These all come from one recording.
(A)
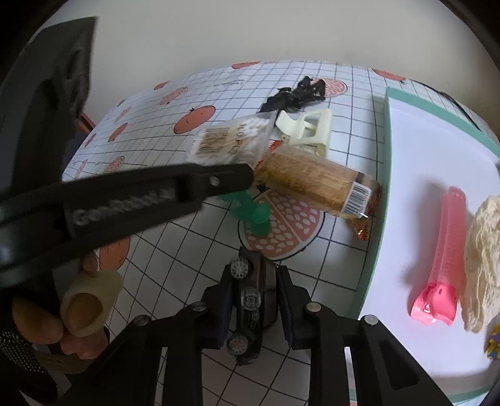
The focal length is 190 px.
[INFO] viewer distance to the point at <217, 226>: 160mm
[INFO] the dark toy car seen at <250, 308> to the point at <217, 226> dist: 80mm
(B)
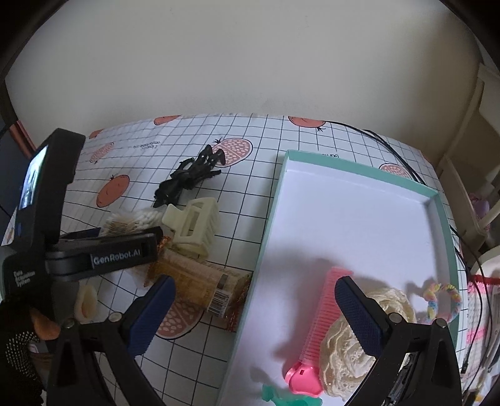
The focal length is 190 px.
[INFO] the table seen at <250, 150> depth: 263mm
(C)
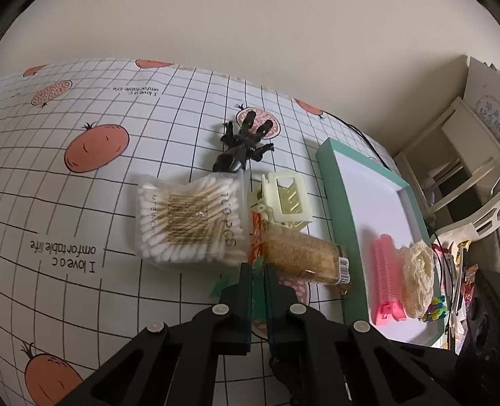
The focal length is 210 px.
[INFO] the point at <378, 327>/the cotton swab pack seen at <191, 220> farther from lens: the point at <378, 327>
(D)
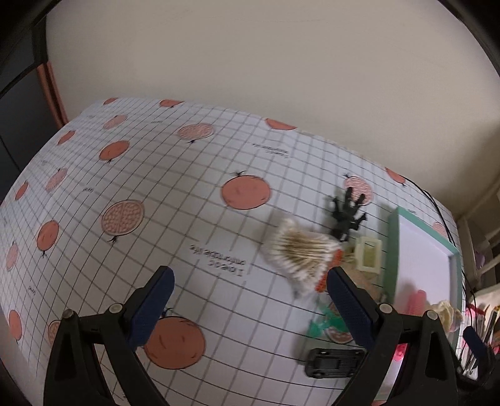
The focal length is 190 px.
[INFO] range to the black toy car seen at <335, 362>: 135mm
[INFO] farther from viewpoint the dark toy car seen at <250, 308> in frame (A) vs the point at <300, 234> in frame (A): the point at <300, 234> in frame (A)
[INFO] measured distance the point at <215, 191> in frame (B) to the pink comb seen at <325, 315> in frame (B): 176mm
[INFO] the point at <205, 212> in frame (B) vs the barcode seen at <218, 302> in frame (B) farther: the point at <205, 212> in frame (B)
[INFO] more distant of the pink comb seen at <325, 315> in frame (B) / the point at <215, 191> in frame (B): the point at <215, 191> in frame (B)
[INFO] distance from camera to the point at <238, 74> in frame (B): 294mm
